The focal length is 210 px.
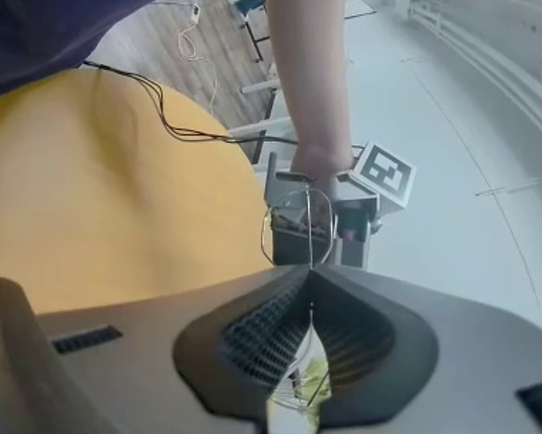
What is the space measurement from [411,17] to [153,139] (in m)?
5.09

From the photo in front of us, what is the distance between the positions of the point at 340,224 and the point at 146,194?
0.34 m

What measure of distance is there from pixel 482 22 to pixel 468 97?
4.212 ft

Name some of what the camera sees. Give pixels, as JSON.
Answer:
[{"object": "glasses", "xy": [308, 224]}]

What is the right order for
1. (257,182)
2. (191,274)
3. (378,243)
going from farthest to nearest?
(378,243)
(257,182)
(191,274)

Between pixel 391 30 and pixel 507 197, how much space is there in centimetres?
404.8

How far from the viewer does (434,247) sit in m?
1.20

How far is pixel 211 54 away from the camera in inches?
67.70

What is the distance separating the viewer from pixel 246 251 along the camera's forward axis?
26.65 inches

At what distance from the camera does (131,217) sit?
0.34m

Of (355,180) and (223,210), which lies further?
(223,210)

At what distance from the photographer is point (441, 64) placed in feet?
6.27

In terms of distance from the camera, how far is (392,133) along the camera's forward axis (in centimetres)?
174.9

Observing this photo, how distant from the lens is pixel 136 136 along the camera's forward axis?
1.131 ft

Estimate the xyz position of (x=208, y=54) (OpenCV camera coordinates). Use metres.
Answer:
(-0.662, -1.487, 1.683)

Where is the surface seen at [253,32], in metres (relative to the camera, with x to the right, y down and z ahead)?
(-0.351, -2.449, 2.262)

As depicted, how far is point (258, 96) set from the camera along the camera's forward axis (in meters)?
2.57

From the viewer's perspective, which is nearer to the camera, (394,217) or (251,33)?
(394,217)
